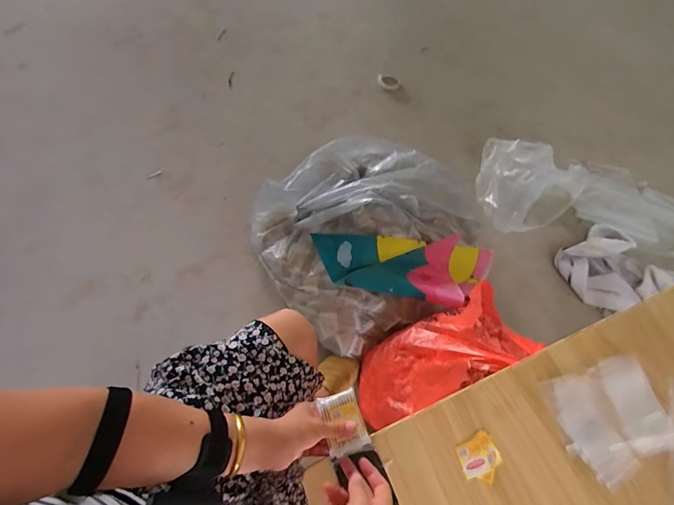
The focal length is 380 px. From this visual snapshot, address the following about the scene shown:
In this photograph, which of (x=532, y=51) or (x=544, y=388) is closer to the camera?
(x=544, y=388)

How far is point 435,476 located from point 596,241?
3.873ft

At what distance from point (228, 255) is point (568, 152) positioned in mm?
1508

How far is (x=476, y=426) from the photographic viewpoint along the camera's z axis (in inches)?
22.33

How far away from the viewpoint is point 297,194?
115.3 centimetres

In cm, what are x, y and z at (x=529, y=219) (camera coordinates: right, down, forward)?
(69.2, -11.8, 138.2)

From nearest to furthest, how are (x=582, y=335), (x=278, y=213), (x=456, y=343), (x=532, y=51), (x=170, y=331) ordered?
(x=582, y=335) < (x=456, y=343) < (x=170, y=331) < (x=278, y=213) < (x=532, y=51)

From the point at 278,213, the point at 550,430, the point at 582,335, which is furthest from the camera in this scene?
the point at 278,213

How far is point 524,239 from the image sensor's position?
4.304 feet

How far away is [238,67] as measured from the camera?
1.631 metres

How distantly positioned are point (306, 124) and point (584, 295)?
1.172 m

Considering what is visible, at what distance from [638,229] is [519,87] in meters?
0.888

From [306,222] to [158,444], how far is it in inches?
31.31

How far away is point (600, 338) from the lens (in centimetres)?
65.2

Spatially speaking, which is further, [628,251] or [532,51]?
[532,51]

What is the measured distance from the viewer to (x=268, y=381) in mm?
541

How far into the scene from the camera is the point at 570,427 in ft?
1.876

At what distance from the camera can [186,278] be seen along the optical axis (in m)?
1.151

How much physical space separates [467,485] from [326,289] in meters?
0.603

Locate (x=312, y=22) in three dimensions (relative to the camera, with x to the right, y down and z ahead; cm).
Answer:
(-11.1, -103.0, 172.1)

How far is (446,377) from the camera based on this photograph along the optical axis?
0.809 m

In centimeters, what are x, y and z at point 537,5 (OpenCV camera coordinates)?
(112.2, -138.1, 214.6)

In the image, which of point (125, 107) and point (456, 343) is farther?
point (125, 107)
